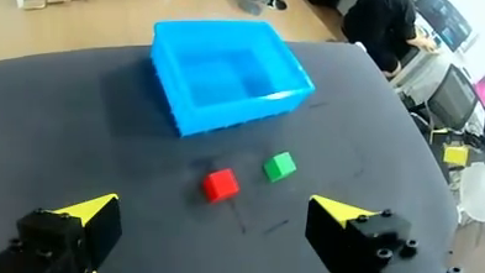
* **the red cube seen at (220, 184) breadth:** 41 mm
